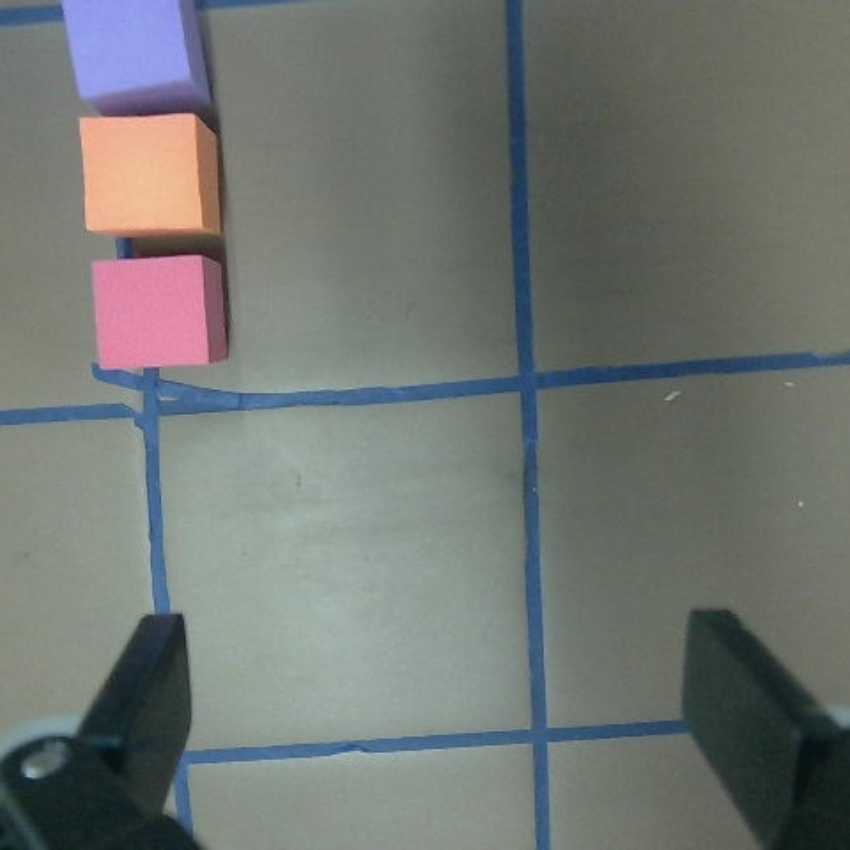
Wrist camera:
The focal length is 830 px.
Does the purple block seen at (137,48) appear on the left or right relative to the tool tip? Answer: Confirmed: left.
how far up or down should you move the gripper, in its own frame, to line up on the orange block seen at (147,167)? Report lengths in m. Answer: The up/down offset of the orange block seen at (147,167) from the tool axis, in the tool frame, is 0.111 m up.
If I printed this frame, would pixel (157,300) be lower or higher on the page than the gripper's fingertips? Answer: Pixel (157,300) is higher in the frame.
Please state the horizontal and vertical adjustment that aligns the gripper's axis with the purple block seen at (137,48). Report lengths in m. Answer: The gripper should go 0.134 m to the left and 0.165 m up.
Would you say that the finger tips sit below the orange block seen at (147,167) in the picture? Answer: Yes.
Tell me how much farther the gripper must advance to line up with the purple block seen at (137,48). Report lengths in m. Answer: Approximately 0.277 m.
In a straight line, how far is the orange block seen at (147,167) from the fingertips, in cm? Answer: Close to 33.7 cm.
